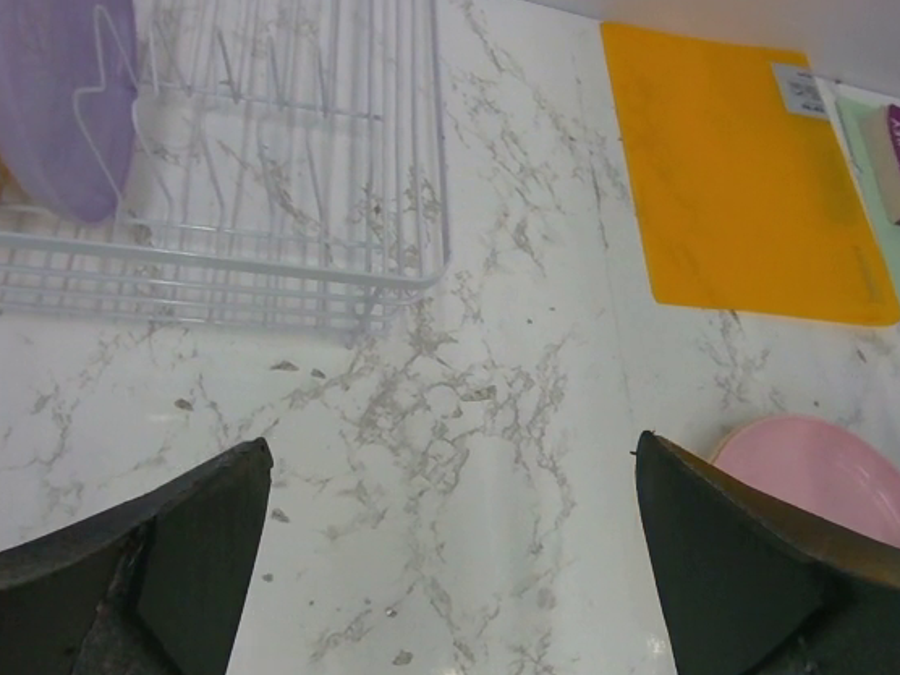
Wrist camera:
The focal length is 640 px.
<question>Which horizontal direction does the pink plate @ (x=806, y=462) take toward the purple plate @ (x=33, y=42) in this image, right or left?</question>
<answer>Left</answer>
<question>Tell me whether the pink plate @ (x=806, y=462) has to head closer to the camera or farther from the camera to reach the purple plate @ (x=33, y=42).</question>
<answer>Closer</answer>
<question>which way does the pink plate @ (x=806, y=462) move in the image to get to the purple plate @ (x=33, y=42), up or down?</question>
<answer>Up</answer>
